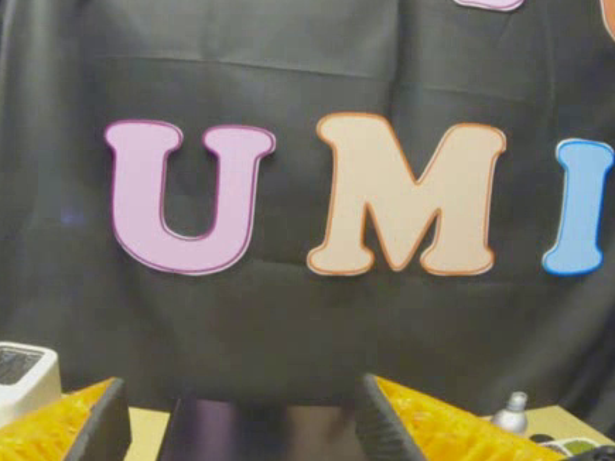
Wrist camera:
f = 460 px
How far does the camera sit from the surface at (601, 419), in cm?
91 cm
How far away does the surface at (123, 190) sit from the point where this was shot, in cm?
80 cm
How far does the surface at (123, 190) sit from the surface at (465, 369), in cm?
77 cm
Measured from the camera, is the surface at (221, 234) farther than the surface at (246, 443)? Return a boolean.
true
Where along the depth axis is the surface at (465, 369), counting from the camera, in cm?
85 cm
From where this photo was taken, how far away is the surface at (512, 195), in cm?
84 cm
